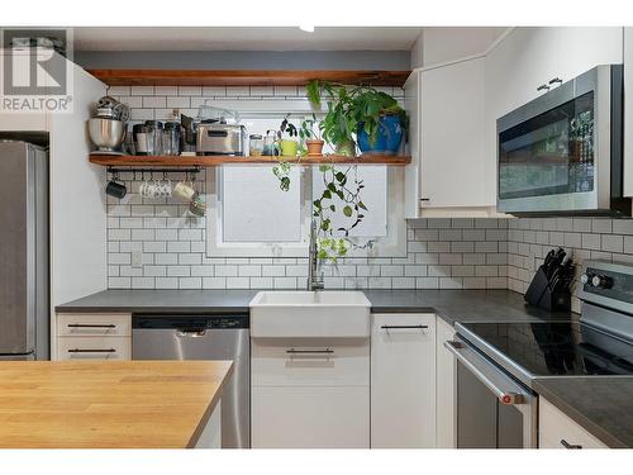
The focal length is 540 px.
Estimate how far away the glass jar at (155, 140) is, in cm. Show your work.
Edges: (153, 120), (157, 155)
Real span ≈ 19.9 cm
Span in pixels = √((157 − 153)² + (155 − 120)²) = 35 px
Distance = focal length × real span / span in pixels = 540 × 19.9 / 35 = 307.0 cm
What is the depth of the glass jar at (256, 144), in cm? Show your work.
Edges: (256, 134), (256, 156)
Real span ≈ 13.4 cm
Span in pixels = 156 − 134 = 22 px
Distance = focal length × real span / span in pixels = 540 × 13.4 / 22 = 328.9 cm
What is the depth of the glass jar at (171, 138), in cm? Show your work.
Edges: (171, 121), (171, 155)
Real span ≈ 19.6 cm
Span in pixels = 155 − 121 = 34 px
Distance = focal length × real span / span in pixels = 540 × 19.6 / 34 = 311.3 cm
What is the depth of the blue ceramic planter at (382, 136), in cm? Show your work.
Edges: (356, 134), (403, 134)
Real span ≈ 26.5 cm
Span in pixels = 403 − 356 = 47 px
Distance = focal length × real span / span in pixels = 540 × 26.5 / 47 = 304.5 cm
